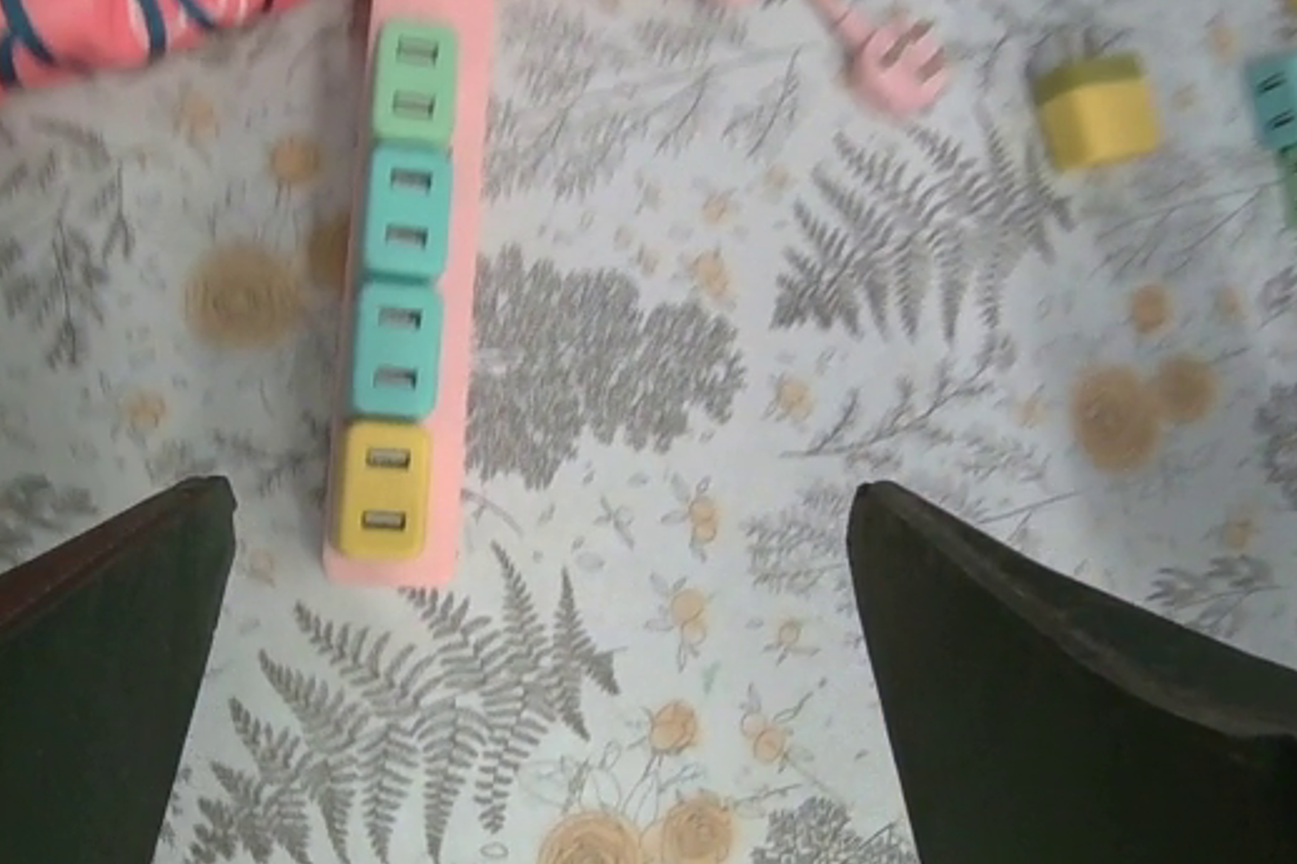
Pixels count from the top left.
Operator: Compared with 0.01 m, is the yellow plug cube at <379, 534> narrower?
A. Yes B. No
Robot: B
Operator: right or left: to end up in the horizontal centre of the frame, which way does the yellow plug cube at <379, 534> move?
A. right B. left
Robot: A
